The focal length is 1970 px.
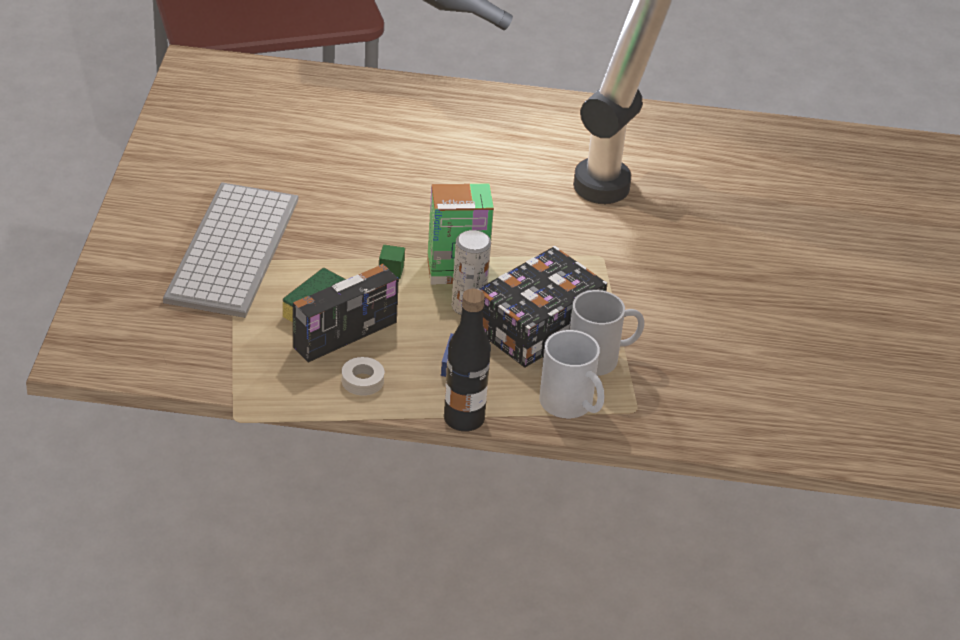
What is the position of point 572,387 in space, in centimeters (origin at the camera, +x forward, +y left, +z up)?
(281.8, -13.2, -9.7)

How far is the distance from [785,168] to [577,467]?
747 mm

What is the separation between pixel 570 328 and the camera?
2.92 m

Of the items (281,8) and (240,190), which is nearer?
(240,190)

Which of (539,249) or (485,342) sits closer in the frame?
(485,342)

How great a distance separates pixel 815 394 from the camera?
2.93 m

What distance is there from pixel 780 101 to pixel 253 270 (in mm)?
2044

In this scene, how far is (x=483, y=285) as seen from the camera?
9.675 ft

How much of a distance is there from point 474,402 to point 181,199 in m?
0.70

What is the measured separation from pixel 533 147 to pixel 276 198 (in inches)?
18.39

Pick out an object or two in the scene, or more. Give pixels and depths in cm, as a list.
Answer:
- box (345,312): 290.1 cm

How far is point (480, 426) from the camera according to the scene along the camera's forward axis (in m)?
2.83

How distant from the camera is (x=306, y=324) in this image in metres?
2.87

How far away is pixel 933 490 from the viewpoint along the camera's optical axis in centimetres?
279.4

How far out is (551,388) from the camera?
2.83 metres

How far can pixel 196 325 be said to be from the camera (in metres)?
2.96

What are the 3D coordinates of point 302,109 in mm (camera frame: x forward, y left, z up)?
(3401, 307, 364)

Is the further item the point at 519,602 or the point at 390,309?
the point at 519,602
